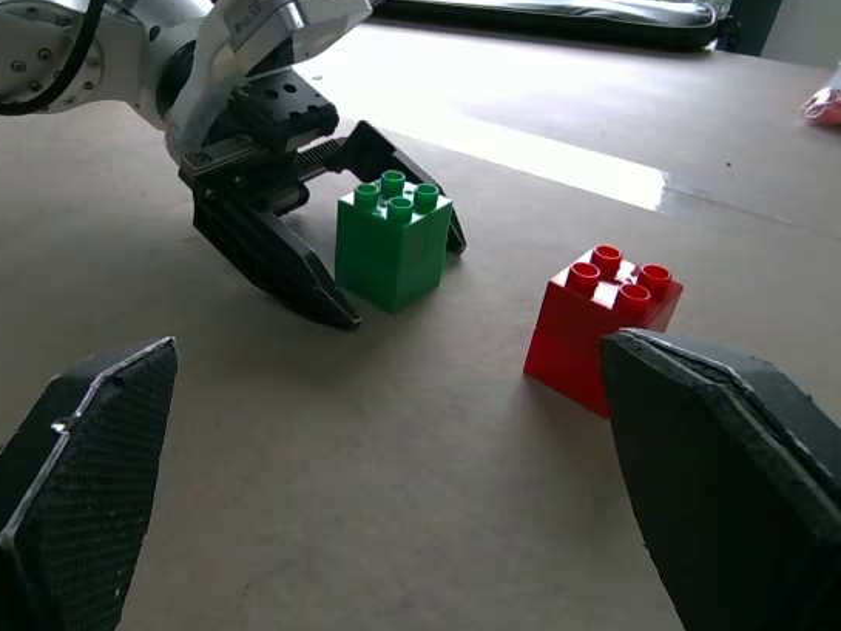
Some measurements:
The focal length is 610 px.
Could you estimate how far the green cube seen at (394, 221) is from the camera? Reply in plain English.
The green cube seen at (394, 221) appears at a camera distance of 9 inches.
